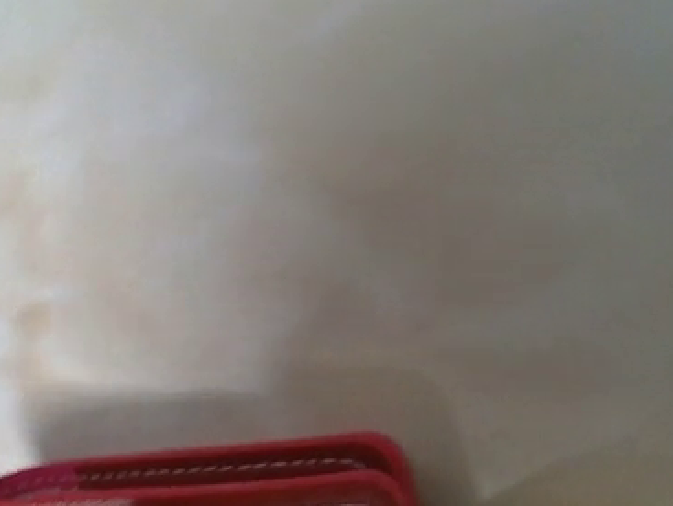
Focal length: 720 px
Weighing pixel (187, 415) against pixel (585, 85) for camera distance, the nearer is pixel (585, 85).
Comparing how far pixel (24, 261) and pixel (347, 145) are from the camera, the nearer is pixel (347, 145).
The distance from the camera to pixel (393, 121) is 0.09 meters.
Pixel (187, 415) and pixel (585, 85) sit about 0.07 meters from each other.
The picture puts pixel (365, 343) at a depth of 0.09 meters.
